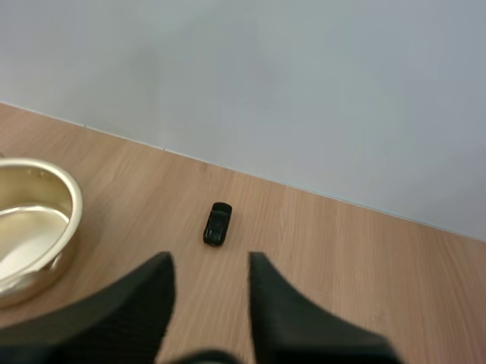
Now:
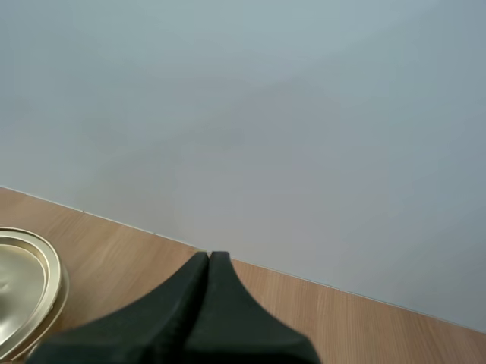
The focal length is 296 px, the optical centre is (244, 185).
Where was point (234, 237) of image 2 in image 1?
[251, 152]
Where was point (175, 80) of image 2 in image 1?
out of view
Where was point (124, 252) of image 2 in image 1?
[134, 169]
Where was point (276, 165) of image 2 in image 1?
[305, 66]
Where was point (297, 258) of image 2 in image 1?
[317, 174]
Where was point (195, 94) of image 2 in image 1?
out of view
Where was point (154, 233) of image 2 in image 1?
[164, 149]
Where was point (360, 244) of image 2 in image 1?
[388, 158]
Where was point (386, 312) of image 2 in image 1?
[403, 227]
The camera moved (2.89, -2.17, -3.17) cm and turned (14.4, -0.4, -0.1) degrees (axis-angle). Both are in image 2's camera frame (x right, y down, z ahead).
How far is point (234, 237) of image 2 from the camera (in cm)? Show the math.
Match in image 1: (251, 152)
Lens distortion: small
Corrected for the turn = (251, 152) rotated by (-14.4, 0.4, 0.1) degrees = (253, 227)
Disparity in x = 253 - 234 = 19 px
Pixels from centre = 253 - 244 = 9 px
Depth = (focal length × move right - pixels from centre × move ahead) / disparity = (296 × 2.89 - 9 × (-3.17)) / 19 = (855.44 - (-28.53)) / 19 = 883.97 / 19 = 46.5 cm
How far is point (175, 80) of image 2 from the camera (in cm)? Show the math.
Match in image 1: out of view, so can't triangulate
Estimated depth ≈ 35.4 cm
